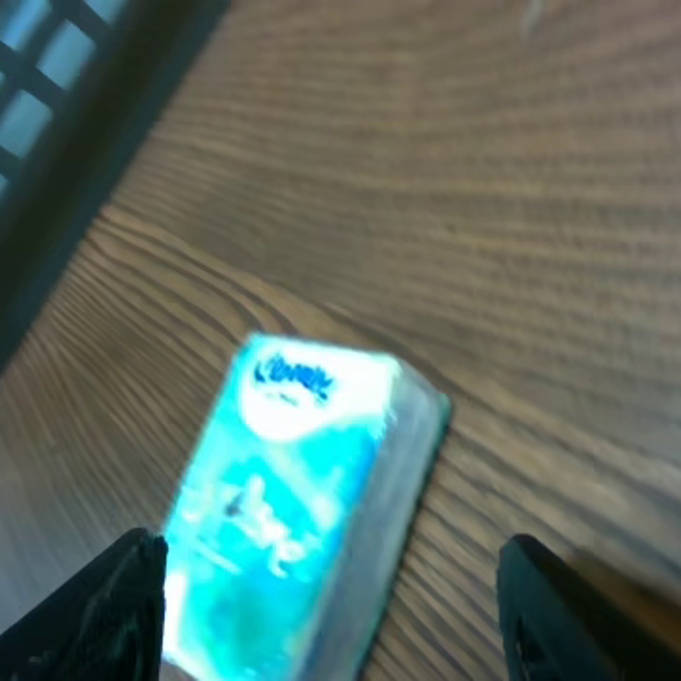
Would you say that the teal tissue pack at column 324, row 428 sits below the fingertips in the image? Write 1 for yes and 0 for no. 0
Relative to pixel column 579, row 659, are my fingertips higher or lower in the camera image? higher
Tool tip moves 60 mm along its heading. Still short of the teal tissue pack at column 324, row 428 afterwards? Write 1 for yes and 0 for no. 0
